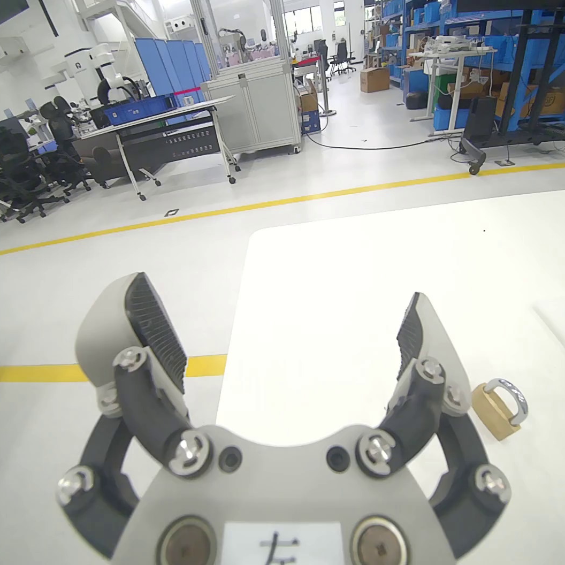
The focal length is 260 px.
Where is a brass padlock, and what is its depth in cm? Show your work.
Pixel: (495, 410)
Edges: (483, 383), (519, 429)
Size in pixels = sqrt((519 - 483)^2 + (429 - 383)^2) = 58 px
Real size: about 4.6 cm
Distance from the camera = focal length * real size / size in pixels = 260 * 4.6 / 58 = 20.6 cm
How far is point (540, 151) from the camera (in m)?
2.01
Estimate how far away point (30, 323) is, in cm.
159.3
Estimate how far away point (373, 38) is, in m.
5.45
